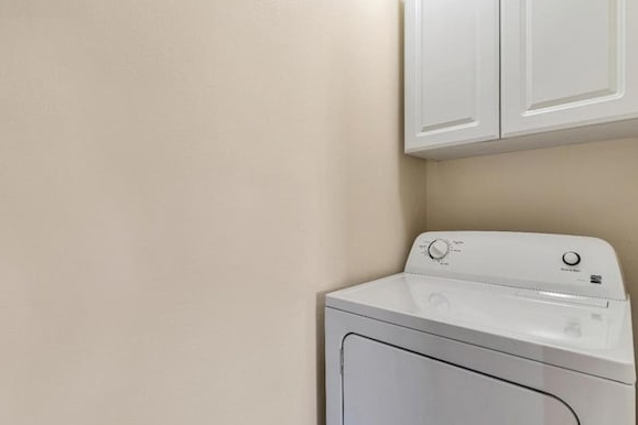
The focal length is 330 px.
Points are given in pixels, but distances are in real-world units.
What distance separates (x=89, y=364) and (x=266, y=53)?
0.88 m

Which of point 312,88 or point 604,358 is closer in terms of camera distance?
point 604,358

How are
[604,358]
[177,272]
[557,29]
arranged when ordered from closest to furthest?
1. [604,358]
2. [177,272]
3. [557,29]

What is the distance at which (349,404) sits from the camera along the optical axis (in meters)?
1.03

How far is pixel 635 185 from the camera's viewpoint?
3.86 feet

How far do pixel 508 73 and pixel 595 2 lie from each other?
27cm

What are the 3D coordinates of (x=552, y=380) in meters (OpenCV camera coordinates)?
(0.47, 0.34, 0.67)

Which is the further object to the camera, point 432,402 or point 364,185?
point 364,185

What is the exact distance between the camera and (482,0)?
119cm

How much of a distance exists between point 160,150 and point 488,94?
110 cm

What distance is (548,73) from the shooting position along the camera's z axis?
1.06 m

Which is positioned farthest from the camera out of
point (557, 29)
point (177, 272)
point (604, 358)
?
point (557, 29)

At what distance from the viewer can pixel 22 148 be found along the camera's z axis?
60cm

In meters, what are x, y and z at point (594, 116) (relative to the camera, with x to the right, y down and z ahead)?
(0.83, -0.29, 0.99)

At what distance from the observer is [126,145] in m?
0.72

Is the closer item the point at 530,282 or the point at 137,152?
the point at 137,152

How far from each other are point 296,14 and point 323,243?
2.45 feet

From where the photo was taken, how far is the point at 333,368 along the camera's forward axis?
106cm

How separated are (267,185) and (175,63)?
1.25ft

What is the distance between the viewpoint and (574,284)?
108cm

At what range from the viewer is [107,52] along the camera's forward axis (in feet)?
2.28

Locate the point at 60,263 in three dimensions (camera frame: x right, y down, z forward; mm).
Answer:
(-491, 97, 643)

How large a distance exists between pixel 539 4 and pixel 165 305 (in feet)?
4.67
